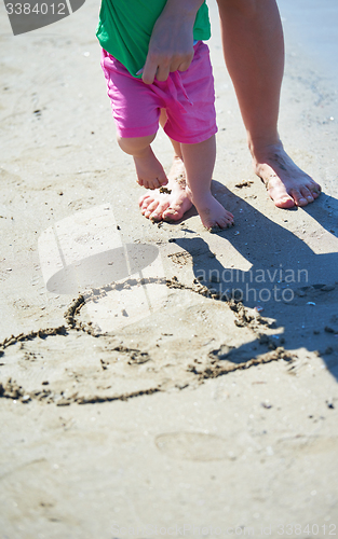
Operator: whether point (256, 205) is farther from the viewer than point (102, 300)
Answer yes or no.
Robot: yes
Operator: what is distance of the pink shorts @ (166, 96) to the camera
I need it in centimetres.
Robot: 146
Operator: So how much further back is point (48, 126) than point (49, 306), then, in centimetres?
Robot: 65
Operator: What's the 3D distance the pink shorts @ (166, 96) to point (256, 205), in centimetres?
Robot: 36
